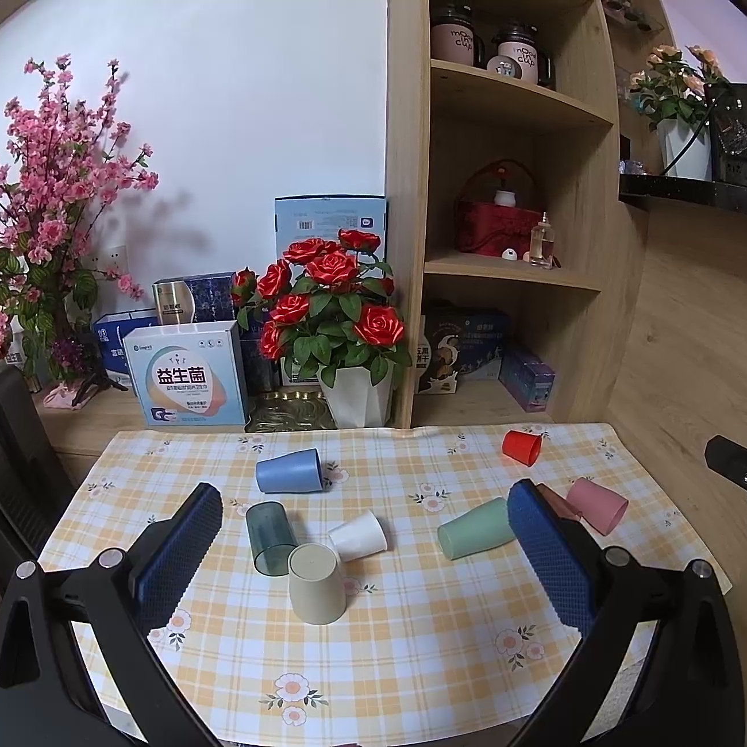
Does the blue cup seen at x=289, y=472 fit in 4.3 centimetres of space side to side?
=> No.
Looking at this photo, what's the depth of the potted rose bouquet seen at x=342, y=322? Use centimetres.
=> 59.4 centimetres.
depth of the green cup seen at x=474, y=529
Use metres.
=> 0.448 metres.
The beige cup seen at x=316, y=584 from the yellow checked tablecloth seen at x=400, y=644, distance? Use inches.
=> 5.6 inches.
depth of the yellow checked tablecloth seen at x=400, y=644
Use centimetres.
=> 34.5 centimetres.
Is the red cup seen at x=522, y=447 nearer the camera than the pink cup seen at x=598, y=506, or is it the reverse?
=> The pink cup.
